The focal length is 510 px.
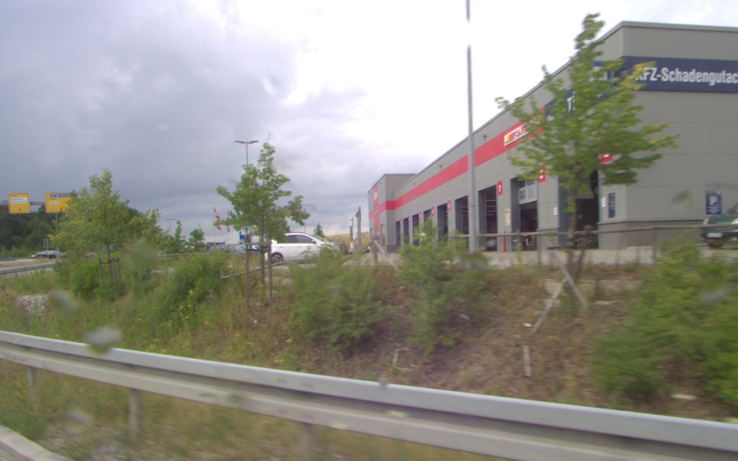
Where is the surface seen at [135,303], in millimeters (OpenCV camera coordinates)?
(-8345, 2542, 18849)

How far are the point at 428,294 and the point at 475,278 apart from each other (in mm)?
1096

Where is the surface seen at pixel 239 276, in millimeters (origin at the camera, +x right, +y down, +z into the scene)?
(-4028, 1410, 16303)

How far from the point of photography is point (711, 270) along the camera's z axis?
765 centimetres

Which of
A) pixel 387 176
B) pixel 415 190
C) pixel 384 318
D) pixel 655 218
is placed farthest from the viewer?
pixel 387 176

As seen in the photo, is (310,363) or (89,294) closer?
(310,363)

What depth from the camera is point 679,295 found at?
7.47 metres

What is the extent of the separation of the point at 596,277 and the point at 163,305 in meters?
13.2

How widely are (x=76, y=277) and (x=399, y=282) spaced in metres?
17.4

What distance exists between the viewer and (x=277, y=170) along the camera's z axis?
14.6 metres

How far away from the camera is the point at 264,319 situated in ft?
46.3

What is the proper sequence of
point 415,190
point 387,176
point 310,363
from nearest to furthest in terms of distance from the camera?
1. point 310,363
2. point 415,190
3. point 387,176

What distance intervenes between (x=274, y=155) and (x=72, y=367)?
1039cm

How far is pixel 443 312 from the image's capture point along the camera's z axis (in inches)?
395

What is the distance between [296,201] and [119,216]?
10.8m

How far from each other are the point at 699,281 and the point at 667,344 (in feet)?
3.63

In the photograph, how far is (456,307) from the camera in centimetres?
1112

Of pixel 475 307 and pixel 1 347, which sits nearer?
pixel 1 347

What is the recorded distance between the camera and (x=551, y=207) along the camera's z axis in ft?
69.5

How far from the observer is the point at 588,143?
8438mm

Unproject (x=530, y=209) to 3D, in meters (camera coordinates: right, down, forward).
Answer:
(8.61, -1.10, 26.59)

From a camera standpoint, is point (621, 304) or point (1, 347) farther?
point (621, 304)

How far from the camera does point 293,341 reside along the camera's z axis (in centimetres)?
1278
